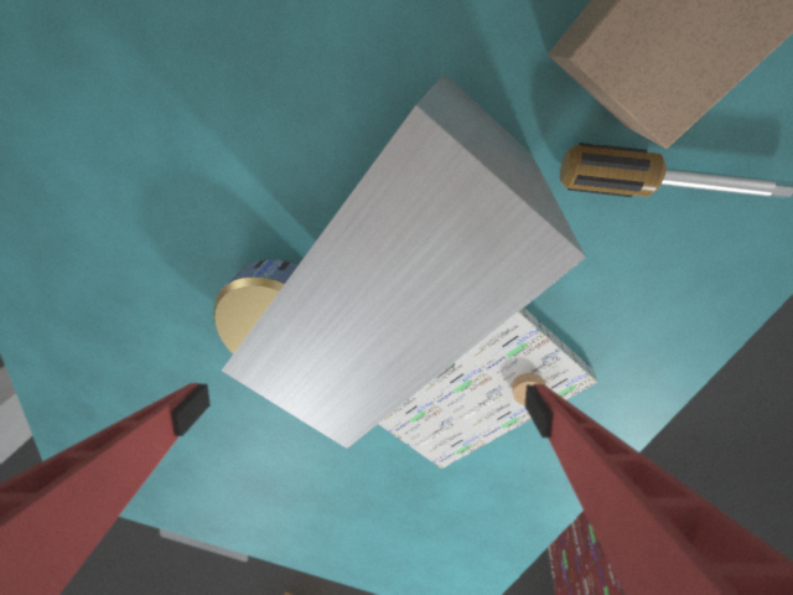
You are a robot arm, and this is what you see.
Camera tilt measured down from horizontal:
57°
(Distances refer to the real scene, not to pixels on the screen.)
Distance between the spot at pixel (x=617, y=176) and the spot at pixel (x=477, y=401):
7 in
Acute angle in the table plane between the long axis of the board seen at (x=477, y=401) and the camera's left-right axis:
50°
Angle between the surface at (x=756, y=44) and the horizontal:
0°
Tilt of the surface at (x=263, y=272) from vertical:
1°
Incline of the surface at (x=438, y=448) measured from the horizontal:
0°
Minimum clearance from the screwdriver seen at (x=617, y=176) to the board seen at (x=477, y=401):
3 in
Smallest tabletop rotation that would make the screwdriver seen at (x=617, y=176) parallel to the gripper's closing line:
4°
